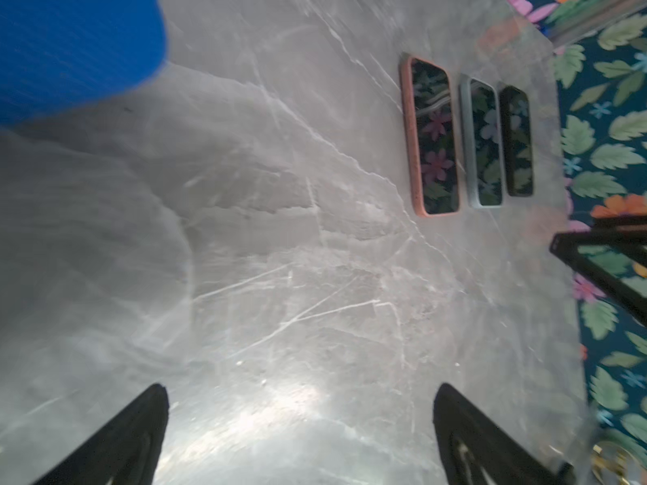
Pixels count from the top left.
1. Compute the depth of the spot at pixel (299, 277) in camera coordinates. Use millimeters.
about 197 millimeters
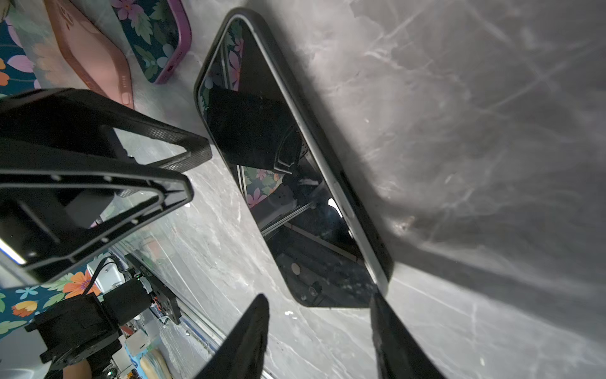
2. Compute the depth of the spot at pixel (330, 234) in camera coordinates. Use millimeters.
about 109 millimeters
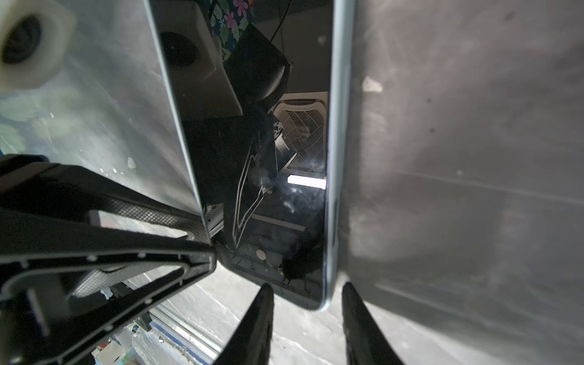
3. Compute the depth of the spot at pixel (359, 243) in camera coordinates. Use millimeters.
about 83 millimeters
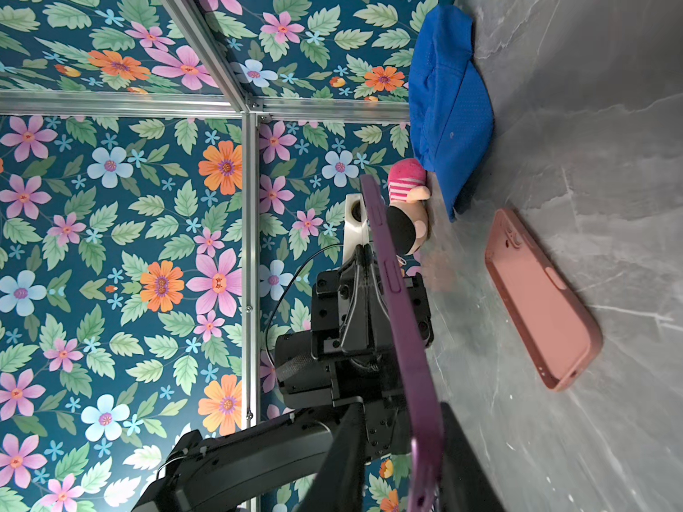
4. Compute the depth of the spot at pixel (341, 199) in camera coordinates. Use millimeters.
about 775 millimeters
